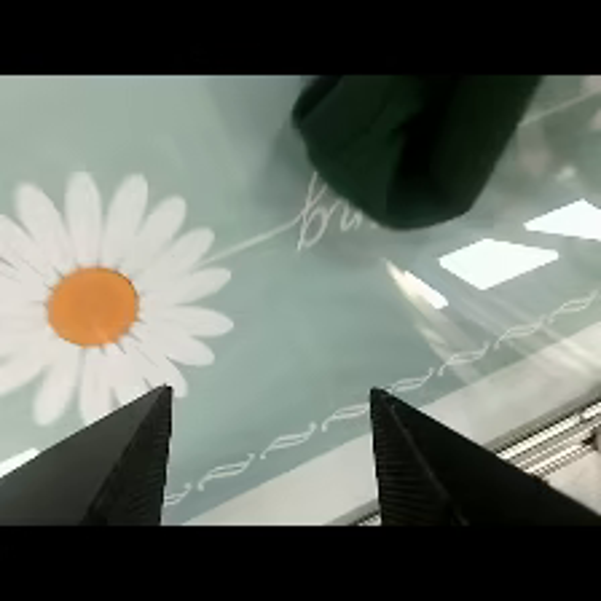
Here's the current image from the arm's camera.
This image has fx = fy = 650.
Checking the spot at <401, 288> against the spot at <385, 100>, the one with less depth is the spot at <385, 100>.
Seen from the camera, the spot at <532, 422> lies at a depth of 39.9 centimeters.
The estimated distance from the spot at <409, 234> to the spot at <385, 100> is 7.2 centimeters.
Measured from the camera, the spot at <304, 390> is 33.9 centimeters away.
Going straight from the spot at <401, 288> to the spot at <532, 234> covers 8.0 centimeters.
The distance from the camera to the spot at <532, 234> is 34.7 centimeters.
